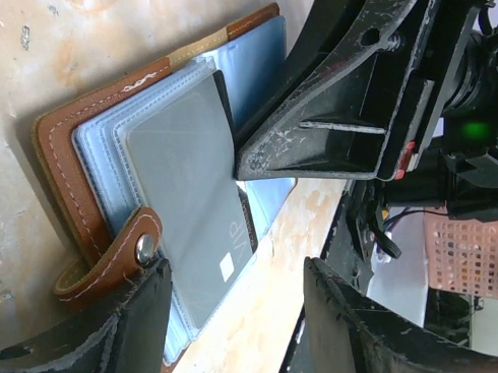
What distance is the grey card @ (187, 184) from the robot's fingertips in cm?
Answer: 3.4 centimetres.
